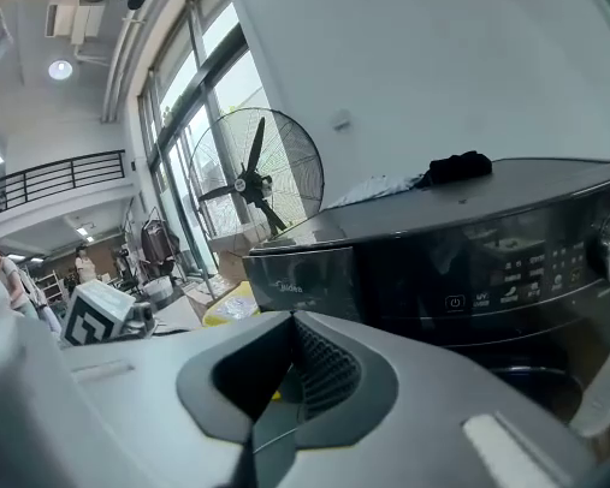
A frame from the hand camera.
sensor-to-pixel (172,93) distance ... 2.0 metres.
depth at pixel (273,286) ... 0.3 metres.
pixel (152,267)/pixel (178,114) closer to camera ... Pixel (178,114).
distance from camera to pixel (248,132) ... 0.8 metres.
